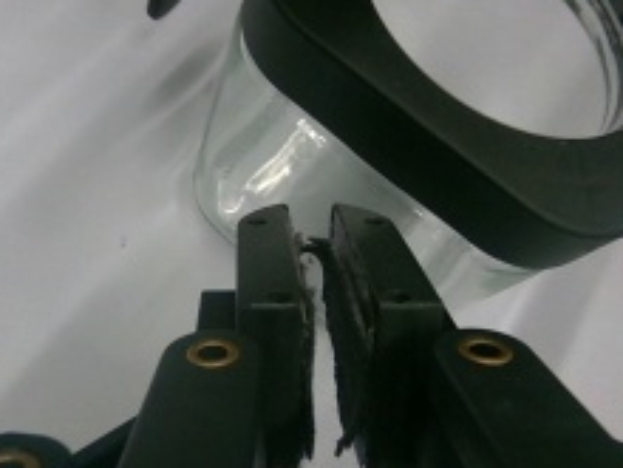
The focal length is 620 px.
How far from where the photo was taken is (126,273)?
5.99 inches

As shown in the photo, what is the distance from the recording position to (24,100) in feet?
0.529

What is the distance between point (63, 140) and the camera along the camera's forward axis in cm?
16.0

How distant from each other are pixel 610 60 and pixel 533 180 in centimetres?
4.9

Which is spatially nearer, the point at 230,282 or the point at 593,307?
the point at 230,282

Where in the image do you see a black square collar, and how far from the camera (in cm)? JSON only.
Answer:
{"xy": [516, 168], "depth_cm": 9.3}

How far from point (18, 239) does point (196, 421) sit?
0.105 m

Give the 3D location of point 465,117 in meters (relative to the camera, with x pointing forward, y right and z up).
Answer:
(0.094, 0.023, 0.017)

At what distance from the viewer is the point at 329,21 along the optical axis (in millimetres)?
93

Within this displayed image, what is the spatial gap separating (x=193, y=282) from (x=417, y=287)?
0.276 feet

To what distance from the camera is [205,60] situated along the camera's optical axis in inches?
7.24

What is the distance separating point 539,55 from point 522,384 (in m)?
0.187

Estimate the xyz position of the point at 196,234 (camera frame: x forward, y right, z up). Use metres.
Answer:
(0.163, -0.031, 0.000)

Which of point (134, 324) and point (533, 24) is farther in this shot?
point (533, 24)

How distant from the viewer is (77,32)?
0.571 feet

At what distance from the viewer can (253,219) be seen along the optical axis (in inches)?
4.45

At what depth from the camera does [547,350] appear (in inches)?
7.16

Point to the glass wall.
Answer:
[261,160]
